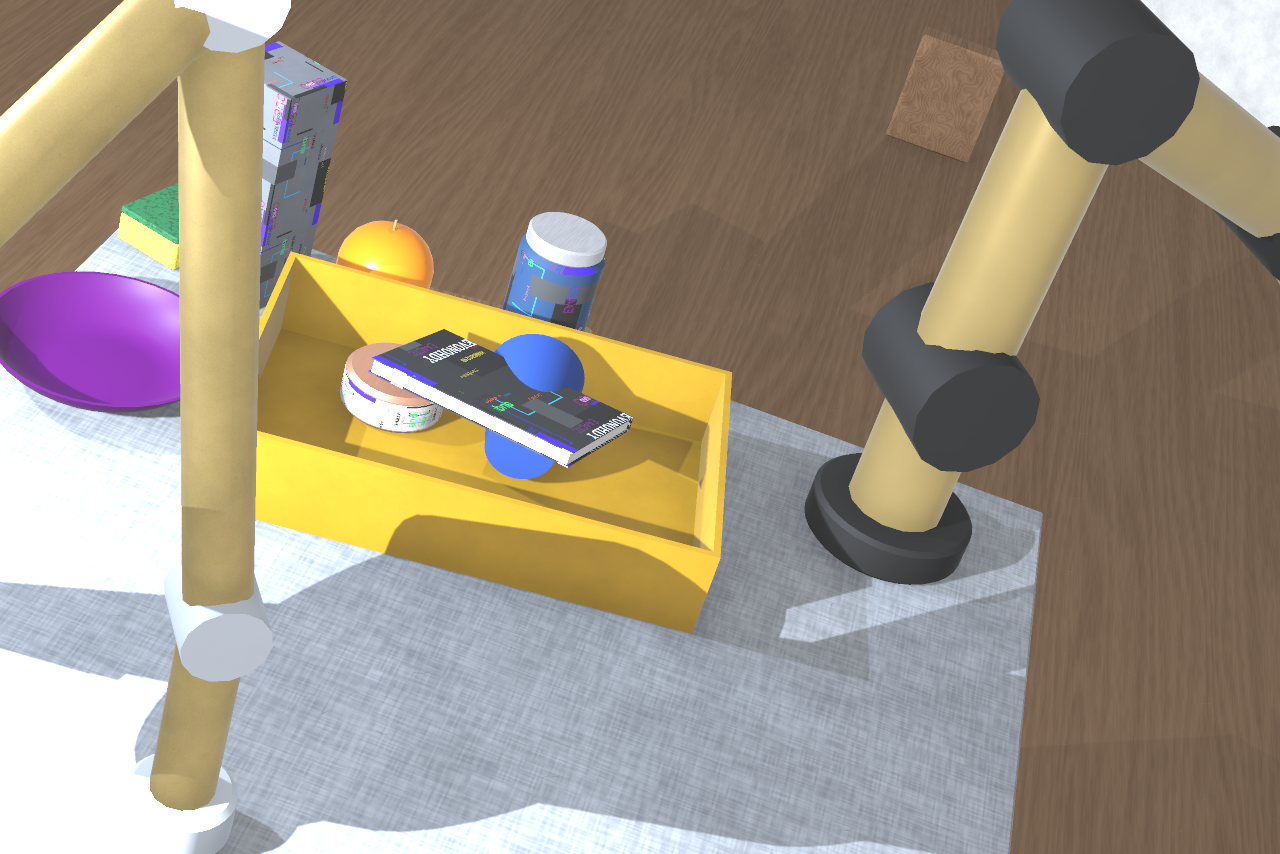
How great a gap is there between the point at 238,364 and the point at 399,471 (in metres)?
0.45

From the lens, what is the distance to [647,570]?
151.0cm

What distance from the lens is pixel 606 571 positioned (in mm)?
1513

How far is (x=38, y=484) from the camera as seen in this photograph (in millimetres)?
1476

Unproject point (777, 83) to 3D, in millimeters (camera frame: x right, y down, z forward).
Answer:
(283, -706, 4197)

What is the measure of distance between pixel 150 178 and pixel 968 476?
4.487 ft

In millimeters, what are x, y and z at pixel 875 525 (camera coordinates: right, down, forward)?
(192, 80, 1660)

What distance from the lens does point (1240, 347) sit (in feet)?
12.42

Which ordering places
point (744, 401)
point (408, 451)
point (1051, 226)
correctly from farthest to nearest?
point (744, 401), point (408, 451), point (1051, 226)

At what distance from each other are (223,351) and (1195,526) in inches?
97.05

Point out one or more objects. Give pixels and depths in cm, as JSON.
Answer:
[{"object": "book", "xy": [501, 397], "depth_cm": 157.4}, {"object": "jar", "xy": [557, 270], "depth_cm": 170.7}]

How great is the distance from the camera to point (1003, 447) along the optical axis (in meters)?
1.61

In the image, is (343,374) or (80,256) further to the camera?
(80,256)

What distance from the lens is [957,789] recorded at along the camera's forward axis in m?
1.48

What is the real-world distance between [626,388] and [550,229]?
0.488 ft

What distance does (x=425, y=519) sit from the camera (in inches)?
58.99

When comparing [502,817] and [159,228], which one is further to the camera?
[159,228]

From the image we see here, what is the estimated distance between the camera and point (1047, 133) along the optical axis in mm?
1471
